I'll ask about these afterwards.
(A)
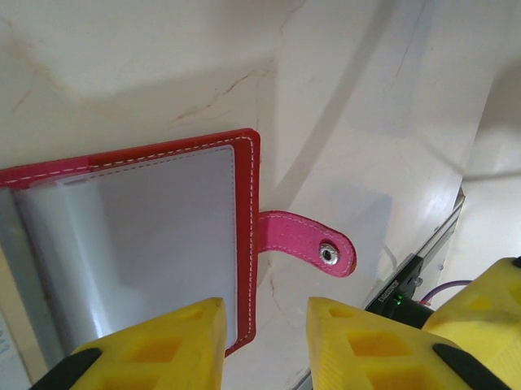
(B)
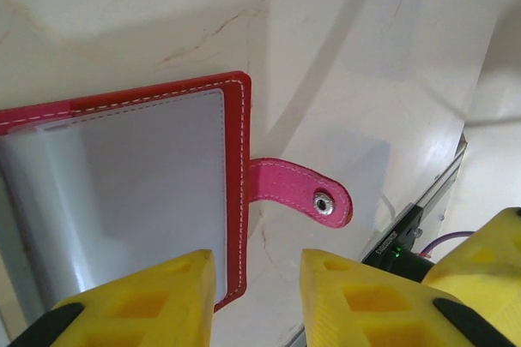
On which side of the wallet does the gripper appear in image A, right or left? right
